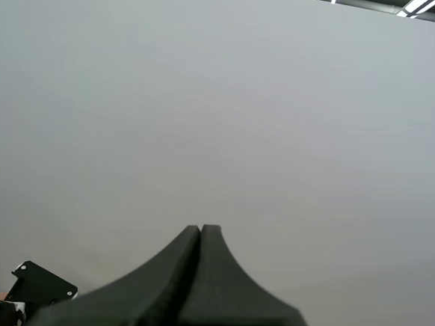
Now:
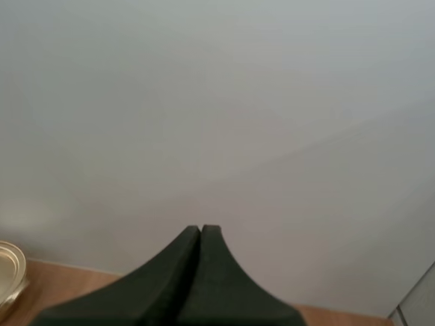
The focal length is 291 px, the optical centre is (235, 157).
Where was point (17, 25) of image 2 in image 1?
[150, 151]
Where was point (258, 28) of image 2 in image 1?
[321, 176]
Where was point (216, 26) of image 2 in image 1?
[288, 170]
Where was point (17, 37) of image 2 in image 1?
[147, 158]
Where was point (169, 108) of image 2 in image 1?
[241, 224]
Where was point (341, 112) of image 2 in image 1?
[389, 252]
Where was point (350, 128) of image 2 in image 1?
[398, 268]
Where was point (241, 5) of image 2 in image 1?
[309, 159]
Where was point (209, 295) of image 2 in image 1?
on the gripper
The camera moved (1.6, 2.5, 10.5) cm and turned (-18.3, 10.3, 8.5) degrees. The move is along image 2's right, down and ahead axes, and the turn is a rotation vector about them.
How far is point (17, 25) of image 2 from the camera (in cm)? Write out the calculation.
Same point in image 1: (150, 151)
Lens distortion: small
Corrected for the turn = (150, 151) rotated by (18.3, -10.3, -8.5) degrees = (75, 69)
Shift in x = 75 − 17 = 58 px
Pixels from centre = 75 − 235 = -160 px
Depth = (focal length × move right − pixels from centre × move ahead) ÷ shift = (291 × 1.6 − (-160) × 10.5) ÷ 58 = (465.6 − (-1680)) ÷ 58 = 2145.6 ÷ 58 = 37.0 cm
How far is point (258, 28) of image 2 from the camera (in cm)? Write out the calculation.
Same point in image 1: (321, 176)
Lens distortion: small
Corrected for the turn = (321, 176) rotated by (18.3, -10.3, -8.5) degrees = (263, 73)
Shift in y = 73 − 28 = 45 px
Pixels from centre = 73 − 157 = -84 px
Depth = (focal length × move down − pixels from centre × move ahead) ÷ shift = (291 × 2.5 − (-84) × 10.5) ÷ 45 = (727.5 − (-882)) ÷ 45 = 1609.5 ÷ 45 = 35.8 cm
